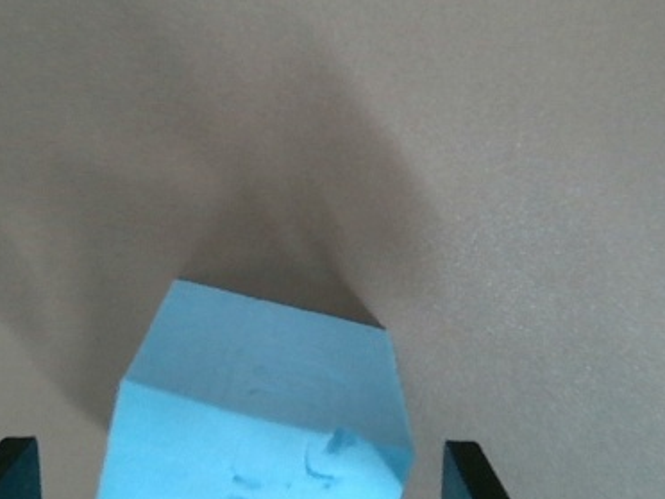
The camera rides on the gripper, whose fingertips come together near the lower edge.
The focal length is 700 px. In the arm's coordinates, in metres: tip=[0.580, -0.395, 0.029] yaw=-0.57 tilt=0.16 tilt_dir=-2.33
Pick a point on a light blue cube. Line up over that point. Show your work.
Light blue cube: pixel (245, 480)
Where the gripper would land: (240, 480)
Gap right in the image ≈ 0.004 m
Gap up in the image ≈ 0.016 m
Image right, in the arm's axes = (cos(yaw), sin(yaw)) = (cos(-0.57), sin(-0.57)) = (0.842, -0.540)
Image up, in the arm's axes = (-sin(yaw), cos(yaw)) = (0.540, 0.842)
Move = gap right · image right + gap up · image up = 0.004 · (0.842, -0.540) + 0.016 · (0.540, 0.842) = (0.012, 0.011) m
Goal = tip + move = (0.580, -0.395) + (0.012, 0.011) = (0.592, -0.384) m
Length of the move = √(0.012² + 0.011²) = 0.016 m
Lined up before moving (within 0.02 m)? 0.016 < 0.02, so yes
